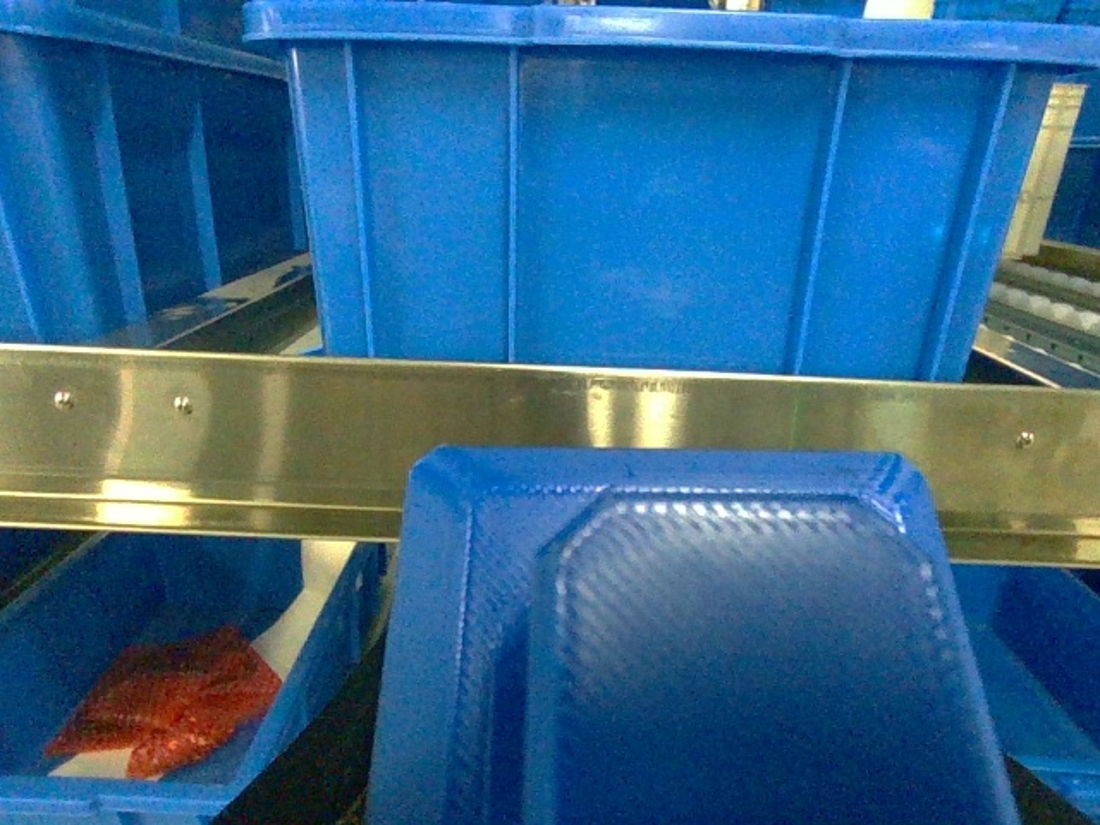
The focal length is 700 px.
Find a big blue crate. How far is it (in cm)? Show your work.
Pixel: (612, 188)
Opposite edges: (303, 174), (1012, 203)
Size in the image = sqrt((1012 - 303)**2 + (203 - 174)**2) = 710 px
Physical size ~ 30.9 cm
Depth = focal length * physical size / size in the image = 700 * 30.9 / 710 = 30.5 cm
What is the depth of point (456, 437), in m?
0.307
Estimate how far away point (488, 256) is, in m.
0.310
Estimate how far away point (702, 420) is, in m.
0.302
